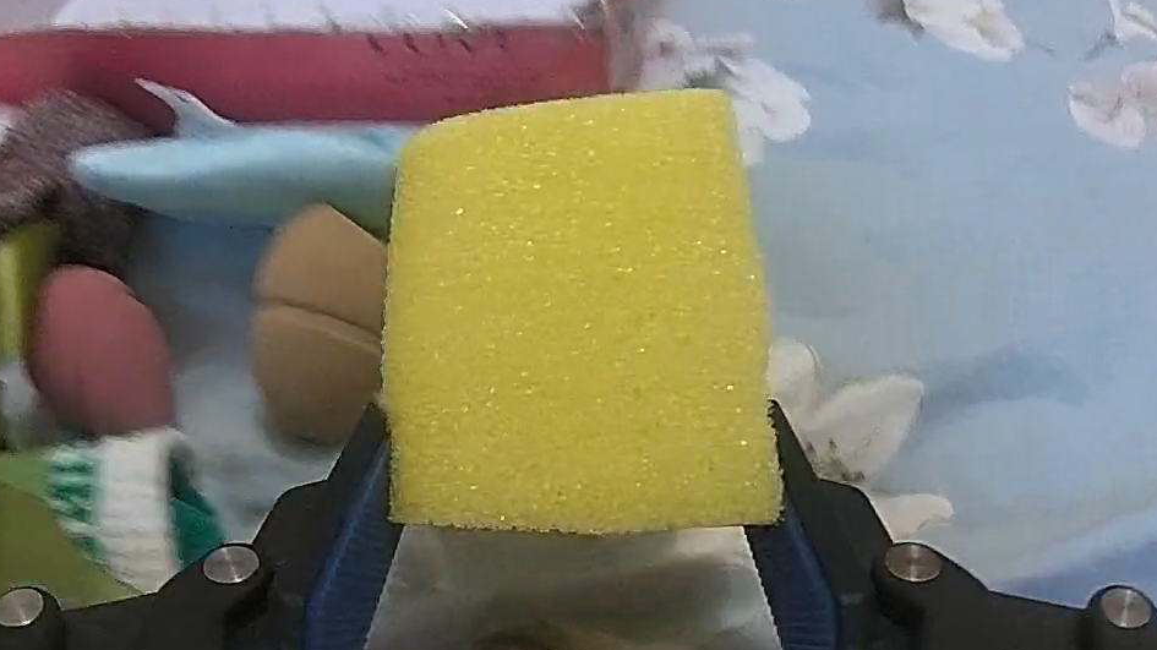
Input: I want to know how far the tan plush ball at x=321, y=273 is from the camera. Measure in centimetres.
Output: Around 15.5 cm.
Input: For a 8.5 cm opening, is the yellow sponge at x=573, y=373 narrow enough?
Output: Yes.
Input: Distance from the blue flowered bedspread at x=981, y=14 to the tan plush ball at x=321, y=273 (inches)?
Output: My estimate is 10.8 in.
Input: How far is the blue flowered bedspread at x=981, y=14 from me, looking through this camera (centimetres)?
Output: The camera is 27.6 cm from the blue flowered bedspread at x=981, y=14.
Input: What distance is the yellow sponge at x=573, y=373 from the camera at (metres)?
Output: It's roughly 0.100 m from the lens.
